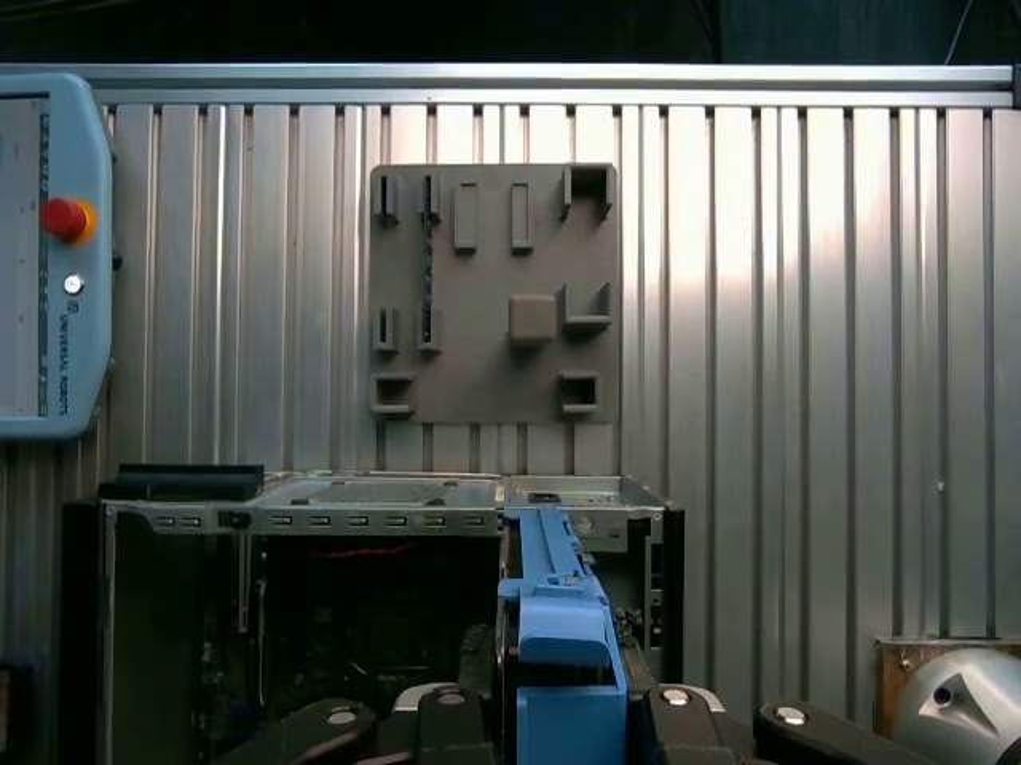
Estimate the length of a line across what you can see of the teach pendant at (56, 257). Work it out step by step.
True size ≈ 29.2 cm
Endpoints: (56, 72), (56, 439)
Size in the image = 439 - 72 = 367 px
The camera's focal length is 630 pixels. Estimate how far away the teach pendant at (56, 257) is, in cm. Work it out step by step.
Distance from the camera = focal length × true size / size in the image = 630 × 29.2 / 367 = 50.1 cm
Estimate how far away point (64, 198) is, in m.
0.483
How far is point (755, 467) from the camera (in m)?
0.531
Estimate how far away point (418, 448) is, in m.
0.530
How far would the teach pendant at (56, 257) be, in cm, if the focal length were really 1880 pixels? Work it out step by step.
Distance from the camera = focal length × true size / size in the image = 1880 × 29.2 / 367 = 149.6 cm
